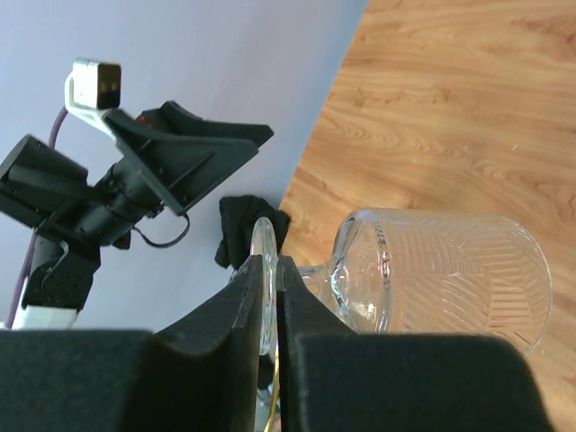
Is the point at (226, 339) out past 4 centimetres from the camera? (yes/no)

Yes.

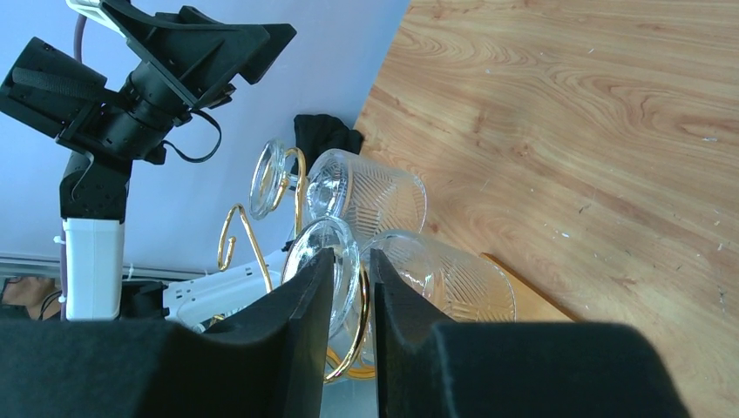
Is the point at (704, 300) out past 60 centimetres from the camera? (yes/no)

No.

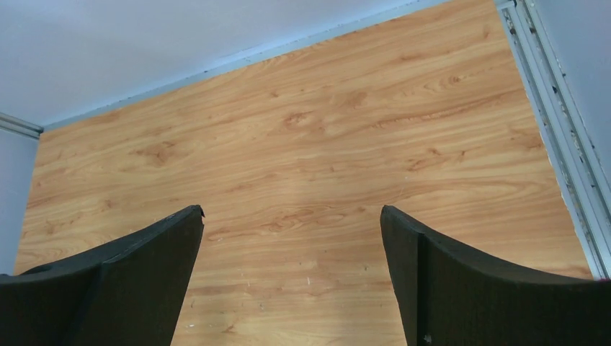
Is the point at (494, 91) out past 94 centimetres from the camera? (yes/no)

No.

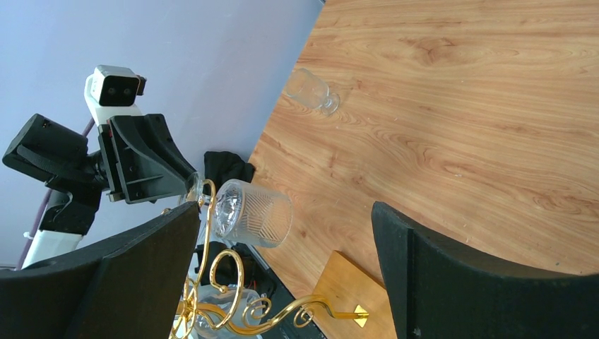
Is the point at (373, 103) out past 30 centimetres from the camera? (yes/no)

Yes.

